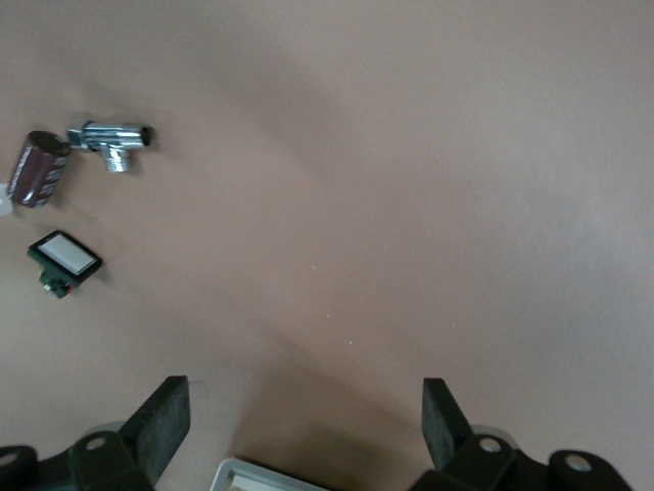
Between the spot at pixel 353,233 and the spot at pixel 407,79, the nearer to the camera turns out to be the spot at pixel 407,79.
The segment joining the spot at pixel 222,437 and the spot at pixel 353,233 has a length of 310mm.
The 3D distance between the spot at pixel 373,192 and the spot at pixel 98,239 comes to 259mm.
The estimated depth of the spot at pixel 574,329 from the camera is 338mm.
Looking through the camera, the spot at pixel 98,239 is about 368mm away.
